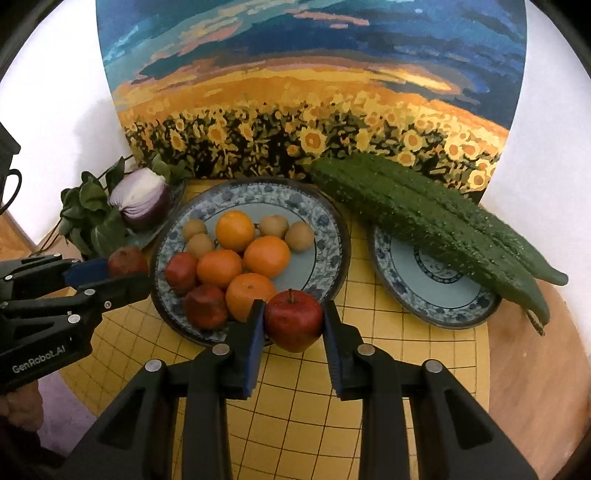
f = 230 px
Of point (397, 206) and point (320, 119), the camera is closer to point (397, 206).
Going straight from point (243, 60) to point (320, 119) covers 0.097 metres.
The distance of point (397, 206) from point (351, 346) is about 0.114 metres.
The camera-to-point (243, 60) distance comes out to 0.155 metres.
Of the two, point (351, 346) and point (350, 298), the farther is point (350, 298).
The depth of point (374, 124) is 0.186 metres.
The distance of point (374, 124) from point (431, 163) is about 0.076 metres.
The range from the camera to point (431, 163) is 0.199 metres.
